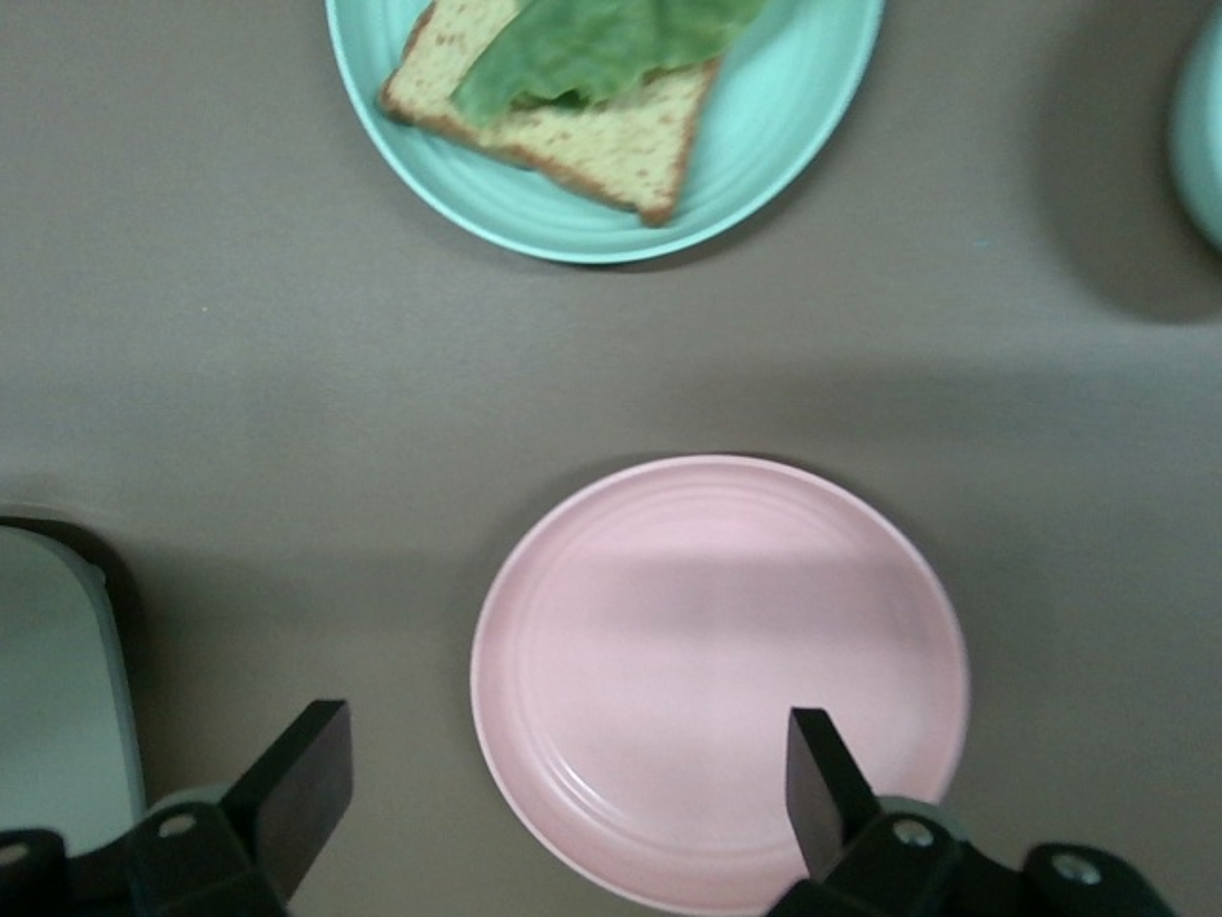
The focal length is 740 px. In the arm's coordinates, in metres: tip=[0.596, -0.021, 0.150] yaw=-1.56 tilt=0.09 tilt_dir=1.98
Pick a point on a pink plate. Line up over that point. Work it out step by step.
Pink plate: pixel (697, 597)
Spot straight below the gripper: (622, 568)
Gap right in the image ≈ 0.033 m
Gap up in the image ≈ -0.012 m
Image right, in the arm's axes = (cos(yaw), sin(yaw)) = (cos(-1.56), sin(-1.56)) = (0.011, -1.000)
Image up, in the arm's axes = (-sin(yaw), cos(yaw)) = (1.000, 0.011)
Move = gap right × image right + gap up × image up = 0.033 × (0.011, -1.000) + (-0.012) × (1.000, 0.011) = (-0.012, -0.033) m
New position = tip + move = (0.596, -0.021) + (-0.012, -0.033) = (0.584, -0.054) m
Length of the move = √((-0.012)² + (-0.033)²) = 0.035 m
Lined up before the move (within 0.02 m)? 0.035 ≥ 0.02, so no
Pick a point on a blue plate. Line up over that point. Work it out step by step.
Blue plate: pixel (791, 75)
Spot straight below the gripper: (622, 568)
Gap right in the image ≈ 0.067 m
Gap up in the image ≈ 0.191 m
Image right, in the arm's axes = (cos(yaw), sin(yaw)) = (cos(-1.56), sin(-1.56)) = (0.011, -1.000)
Image up, in the arm's axes = (-sin(yaw), cos(yaw)) = (1.000, 0.011)
Move = gap right × image right + gap up × image up = 0.067 × (0.011, -1.000) + 0.191 × (1.000, 0.011) = (0.192, -0.065) m
New position = tip + move = (0.596, -0.021) + (0.192, -0.065) = (0.788, -0.086) m
Length of the move = √(0.192² + (-0.065)²) = 0.203 m
Lined up before the move (within 0.02 m)? 0.203 ≥ 0.02, so no
